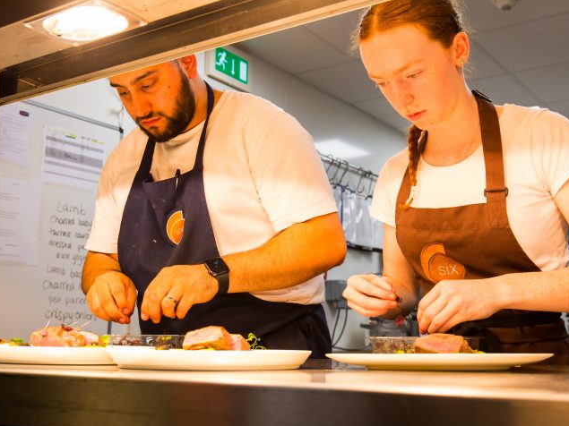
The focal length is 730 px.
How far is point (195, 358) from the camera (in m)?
1.065
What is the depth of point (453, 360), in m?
1.074
